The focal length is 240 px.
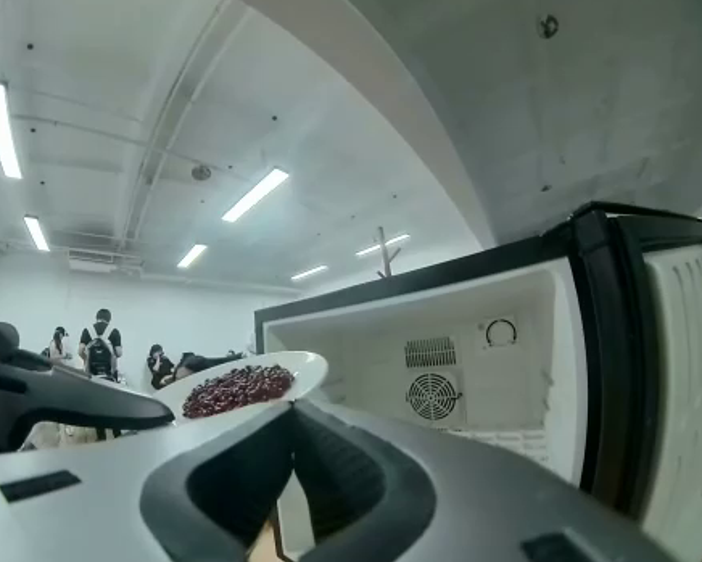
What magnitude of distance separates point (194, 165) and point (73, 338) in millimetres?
3988

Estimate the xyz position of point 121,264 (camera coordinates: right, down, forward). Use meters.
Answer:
(-4.194, -0.326, 3.238)

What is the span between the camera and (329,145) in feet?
9.843

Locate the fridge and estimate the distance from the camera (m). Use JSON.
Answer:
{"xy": [504, 361], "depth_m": 0.338}

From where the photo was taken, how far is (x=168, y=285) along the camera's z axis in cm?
419.6

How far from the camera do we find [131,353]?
3350 millimetres

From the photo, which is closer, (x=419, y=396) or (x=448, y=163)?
(x=419, y=396)

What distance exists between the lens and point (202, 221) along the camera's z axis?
3915mm

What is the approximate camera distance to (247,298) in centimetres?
551.5

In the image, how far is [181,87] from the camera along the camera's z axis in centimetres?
147.7

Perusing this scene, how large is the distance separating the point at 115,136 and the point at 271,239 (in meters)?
4.016

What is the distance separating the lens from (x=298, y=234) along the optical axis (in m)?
5.329

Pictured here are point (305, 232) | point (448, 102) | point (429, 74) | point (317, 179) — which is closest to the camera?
point (429, 74)

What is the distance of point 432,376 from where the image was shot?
15.42 inches

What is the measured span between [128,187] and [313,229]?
12.016 ft

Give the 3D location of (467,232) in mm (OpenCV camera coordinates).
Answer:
(2550, -1030, 5185)

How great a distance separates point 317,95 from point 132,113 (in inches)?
74.70

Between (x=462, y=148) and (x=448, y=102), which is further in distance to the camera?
(x=462, y=148)

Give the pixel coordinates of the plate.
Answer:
(306, 372)
